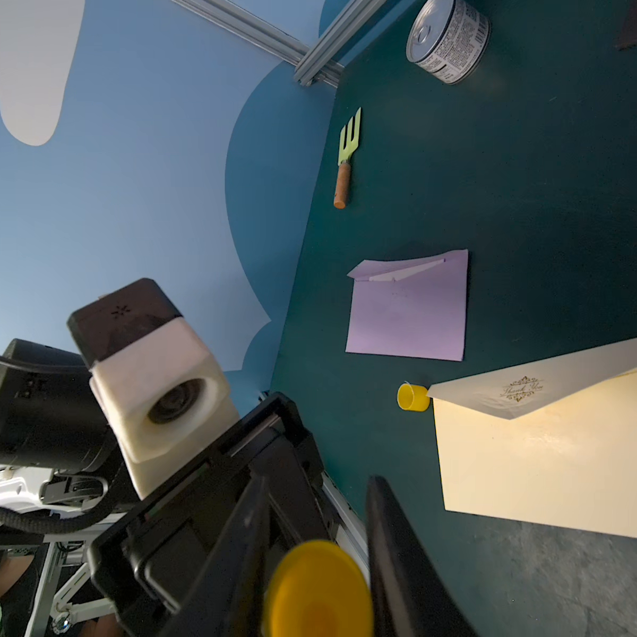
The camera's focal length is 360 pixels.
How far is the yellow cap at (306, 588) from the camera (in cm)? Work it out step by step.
Real size ≈ 2.0 cm
Endpoints: (268, 588), (368, 588)
Apparent size = 368 - 268 = 100 px
Depth = focal length × real size / apparent size = 360 × 2.0 / 100 = 7.2 cm
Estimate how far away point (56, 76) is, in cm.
60.8
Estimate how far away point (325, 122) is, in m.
0.788
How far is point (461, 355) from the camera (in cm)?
35.8
